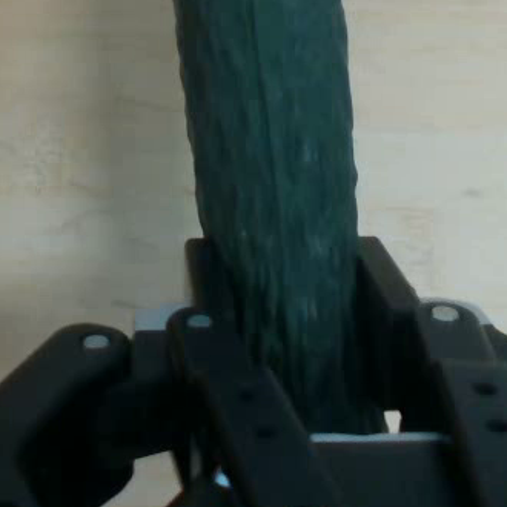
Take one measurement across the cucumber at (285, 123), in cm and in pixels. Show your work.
Actual size ~ 3.2 cm
Opposite edges: (188, 132), (352, 117)
Apparent size = sqrt((352 - 188)**2 + (132 - 117)**2) = 165 px
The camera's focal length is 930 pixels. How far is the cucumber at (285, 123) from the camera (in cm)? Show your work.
Depth = focal length * actual size / apparent size = 930 * 3.2 / 165 = 18.0 cm
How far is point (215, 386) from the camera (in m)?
0.122
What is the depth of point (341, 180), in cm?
17.8
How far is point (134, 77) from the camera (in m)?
0.281
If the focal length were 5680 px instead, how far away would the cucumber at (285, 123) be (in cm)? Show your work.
Depth = focal length * actual size / apparent size = 5680 * 3.2 / 165 = 110.2 cm
